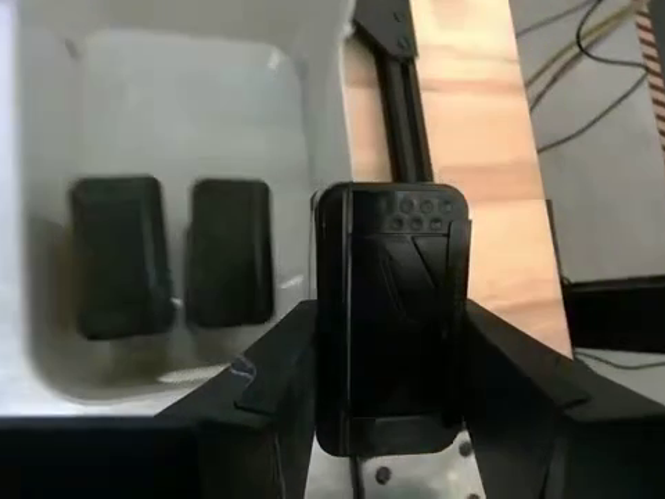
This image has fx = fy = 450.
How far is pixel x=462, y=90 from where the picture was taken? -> ~333mm
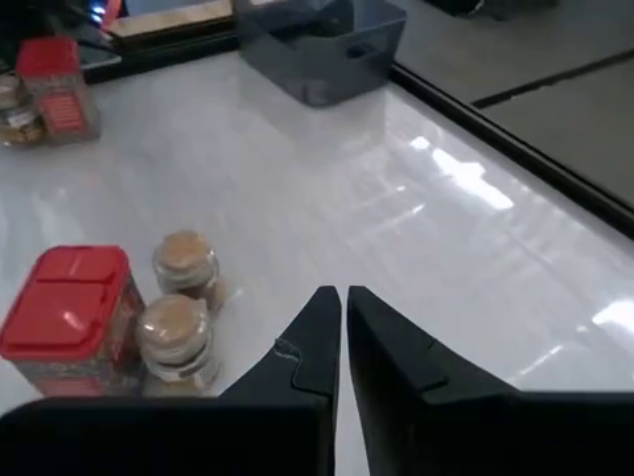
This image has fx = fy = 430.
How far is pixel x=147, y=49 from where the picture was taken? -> ~549mm
